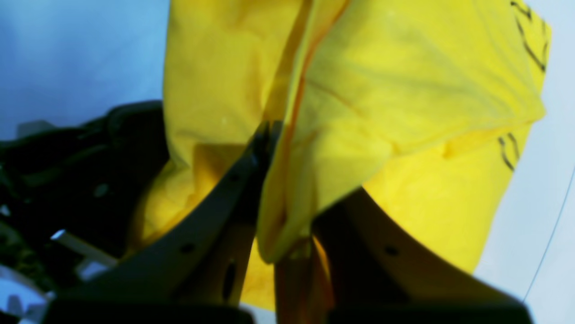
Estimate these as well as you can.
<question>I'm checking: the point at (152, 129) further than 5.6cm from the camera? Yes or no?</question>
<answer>Yes.</answer>
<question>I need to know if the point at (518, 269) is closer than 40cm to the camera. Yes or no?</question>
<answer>Yes.</answer>
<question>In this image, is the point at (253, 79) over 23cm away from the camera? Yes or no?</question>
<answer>No.</answer>
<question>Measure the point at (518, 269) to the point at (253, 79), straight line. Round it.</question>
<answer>24cm.</answer>
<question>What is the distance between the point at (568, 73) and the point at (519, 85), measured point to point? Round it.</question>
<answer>7cm.</answer>
